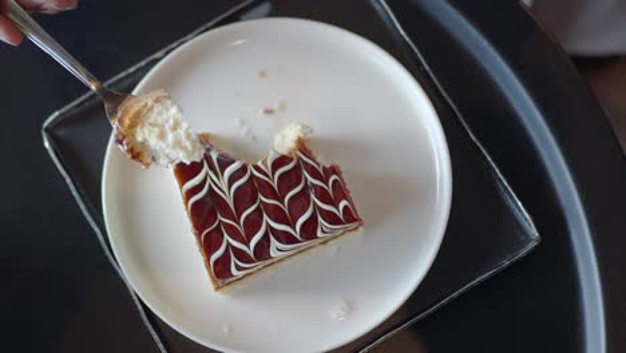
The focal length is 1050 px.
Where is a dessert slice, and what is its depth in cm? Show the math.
Position in the image: (264, 206)
Endpoints: (190, 219), (347, 189)
Span in the image = sqrt((347 - 190)^2 + (219 - 189)^2) = 160 px
True span ≈ 8.5 cm
Distance = focal length * true span / span in the image = 1050 * 8.5 / 160 = 55.8 cm
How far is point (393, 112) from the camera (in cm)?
58.6
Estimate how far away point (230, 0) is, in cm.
61.9
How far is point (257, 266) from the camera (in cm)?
55.9
